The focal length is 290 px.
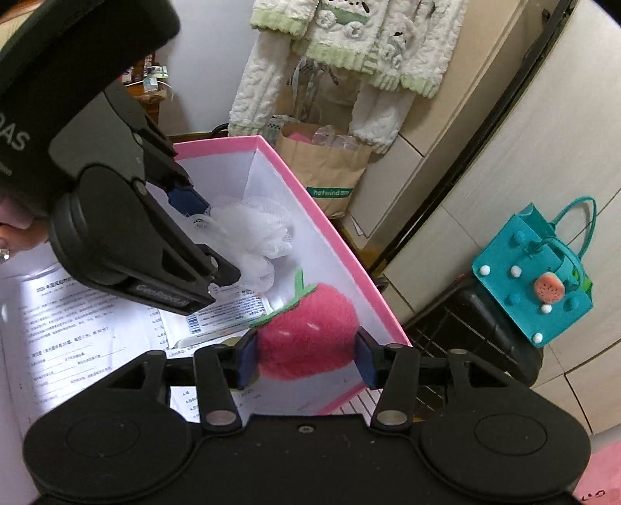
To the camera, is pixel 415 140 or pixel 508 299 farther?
pixel 415 140

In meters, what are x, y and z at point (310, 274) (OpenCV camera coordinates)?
(0.004, 0.003, 0.214)

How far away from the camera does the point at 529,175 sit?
545 millimetres

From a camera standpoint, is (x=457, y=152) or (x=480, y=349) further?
(x=457, y=152)

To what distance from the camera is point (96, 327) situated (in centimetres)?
19.3

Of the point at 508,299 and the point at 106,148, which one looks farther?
the point at 508,299

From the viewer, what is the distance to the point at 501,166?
0.601 meters

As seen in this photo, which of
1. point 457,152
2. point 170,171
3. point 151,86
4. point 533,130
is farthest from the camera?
point 457,152

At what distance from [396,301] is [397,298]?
0.045 ft

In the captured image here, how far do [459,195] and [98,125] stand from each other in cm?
84.8

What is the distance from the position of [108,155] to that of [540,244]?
657mm

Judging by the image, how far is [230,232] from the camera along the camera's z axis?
18.9cm

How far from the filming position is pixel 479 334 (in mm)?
594

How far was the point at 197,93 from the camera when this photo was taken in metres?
1.057

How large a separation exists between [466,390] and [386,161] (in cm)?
108.3

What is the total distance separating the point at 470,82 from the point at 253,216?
2.889ft

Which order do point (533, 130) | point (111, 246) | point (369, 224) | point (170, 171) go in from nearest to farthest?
point (111, 246) < point (170, 171) < point (533, 130) < point (369, 224)

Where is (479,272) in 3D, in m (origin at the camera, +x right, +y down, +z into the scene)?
(0.413, 0.006, 0.602)

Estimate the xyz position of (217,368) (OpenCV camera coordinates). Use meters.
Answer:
(-0.028, 0.031, 0.084)

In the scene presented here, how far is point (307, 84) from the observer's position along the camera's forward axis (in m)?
1.082

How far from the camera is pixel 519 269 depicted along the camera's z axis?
51.4 cm

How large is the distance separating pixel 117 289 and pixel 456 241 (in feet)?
2.889

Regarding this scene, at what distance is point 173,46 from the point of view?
2.638 ft
